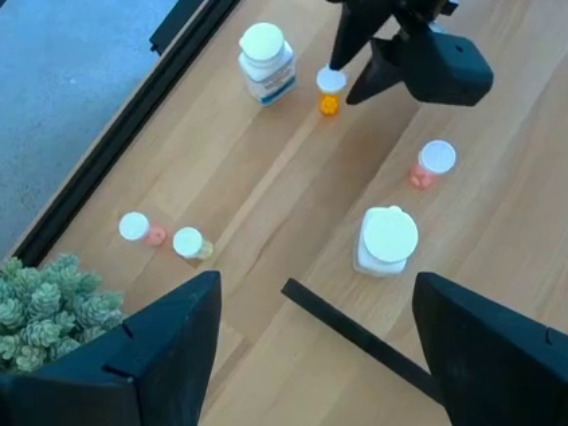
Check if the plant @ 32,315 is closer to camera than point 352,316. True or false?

true

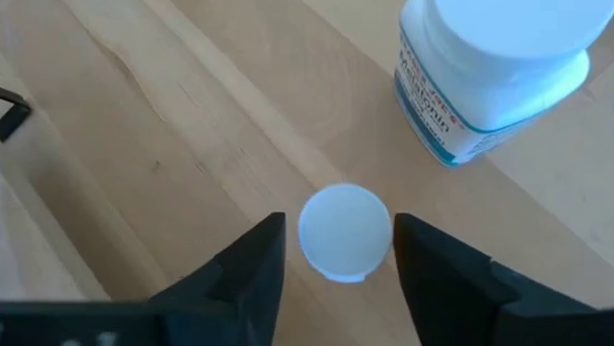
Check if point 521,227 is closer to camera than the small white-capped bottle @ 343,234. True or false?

false

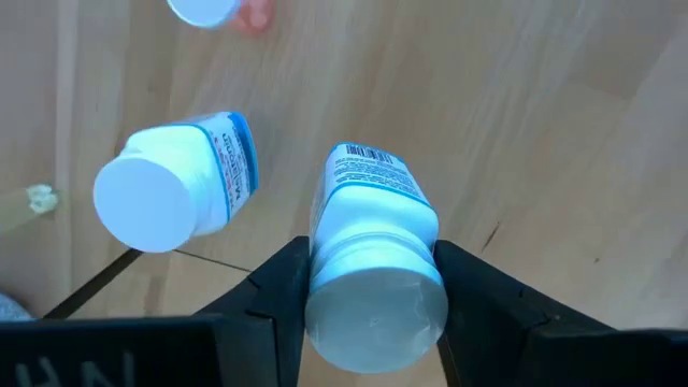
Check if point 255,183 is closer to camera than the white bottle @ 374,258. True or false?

false

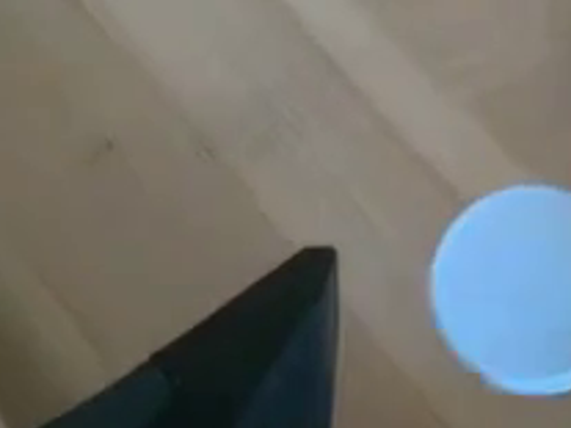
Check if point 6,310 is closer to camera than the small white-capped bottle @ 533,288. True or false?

false

